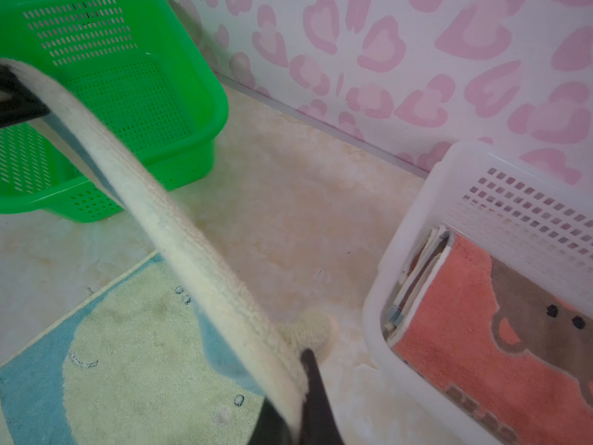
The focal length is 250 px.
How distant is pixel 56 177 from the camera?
12.96 inches

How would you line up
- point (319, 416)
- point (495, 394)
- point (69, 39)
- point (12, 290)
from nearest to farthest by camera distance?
point (319, 416)
point (495, 394)
point (12, 290)
point (69, 39)

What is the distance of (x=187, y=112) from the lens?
1.326 feet

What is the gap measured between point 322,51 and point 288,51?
60 mm

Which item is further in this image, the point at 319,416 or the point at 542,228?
the point at 542,228

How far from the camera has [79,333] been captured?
0.858ft

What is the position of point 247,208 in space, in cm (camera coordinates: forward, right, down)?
(34.4, -6.7, -1.7)

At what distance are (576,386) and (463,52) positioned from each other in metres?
0.335

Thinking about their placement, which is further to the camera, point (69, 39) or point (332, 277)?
point (69, 39)

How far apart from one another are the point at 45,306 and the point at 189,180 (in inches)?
8.01

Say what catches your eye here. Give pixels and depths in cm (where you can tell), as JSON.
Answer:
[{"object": "brown bear", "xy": [518, 347], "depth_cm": 24.2}, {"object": "white basket", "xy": [421, 215], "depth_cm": 23.6}, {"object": "raised hem", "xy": [171, 220]}]

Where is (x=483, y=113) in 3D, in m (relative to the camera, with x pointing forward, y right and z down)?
(0.326, 0.243, -0.133)

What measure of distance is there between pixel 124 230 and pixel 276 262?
19.9 centimetres

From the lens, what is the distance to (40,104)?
0.136 meters

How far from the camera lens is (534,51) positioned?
0.263 m

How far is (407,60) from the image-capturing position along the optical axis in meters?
0.326

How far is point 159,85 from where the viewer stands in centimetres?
43.3

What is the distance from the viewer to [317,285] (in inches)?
11.99
